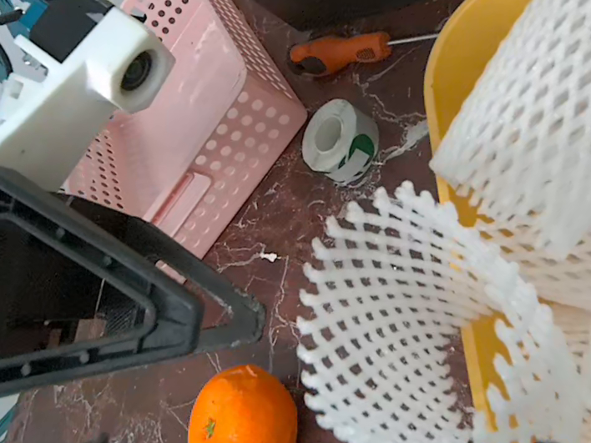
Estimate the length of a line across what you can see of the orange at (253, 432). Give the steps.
True span ≈ 7.0 cm
Edges: (189, 432), (296, 432)
Span in the image = 296 − 189 = 107 px
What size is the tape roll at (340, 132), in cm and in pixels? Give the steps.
True span ≈ 5.0 cm
Edges: (322, 173), (358, 110)
Span in the image = √((358 − 322)² + (173 − 110)²) = 73 px
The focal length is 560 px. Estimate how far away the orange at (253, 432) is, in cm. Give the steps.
Depth = focal length × true span ÷ span in the image = 560 × 7.0 ÷ 107 = 36.6 cm
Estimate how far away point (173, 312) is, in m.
0.165
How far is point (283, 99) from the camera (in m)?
0.467
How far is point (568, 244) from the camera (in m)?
0.200
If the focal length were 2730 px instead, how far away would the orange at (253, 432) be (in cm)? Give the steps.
Depth = focal length × true span ÷ span in the image = 2730 × 7.0 ÷ 107 = 178.6 cm
